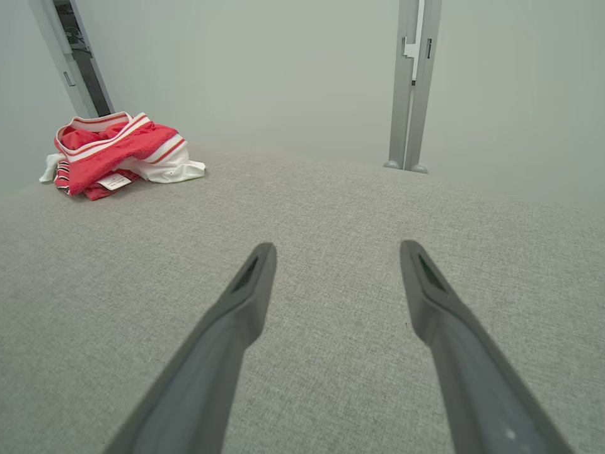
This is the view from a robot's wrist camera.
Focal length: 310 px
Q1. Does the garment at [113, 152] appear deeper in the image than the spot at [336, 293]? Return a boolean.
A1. True

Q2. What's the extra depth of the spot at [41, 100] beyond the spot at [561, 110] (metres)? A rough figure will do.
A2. 0.25

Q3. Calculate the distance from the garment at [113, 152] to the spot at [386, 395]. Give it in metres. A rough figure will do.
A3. 0.41

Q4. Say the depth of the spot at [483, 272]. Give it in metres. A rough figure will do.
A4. 0.23

